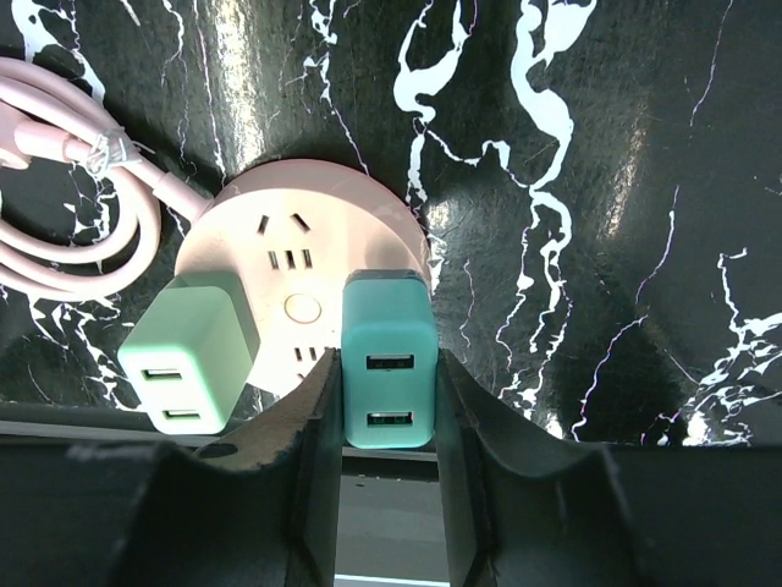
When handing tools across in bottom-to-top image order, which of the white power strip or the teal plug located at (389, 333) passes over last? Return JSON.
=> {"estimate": "the white power strip"}
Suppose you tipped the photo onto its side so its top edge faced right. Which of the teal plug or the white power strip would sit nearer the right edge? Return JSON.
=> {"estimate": "the white power strip"}
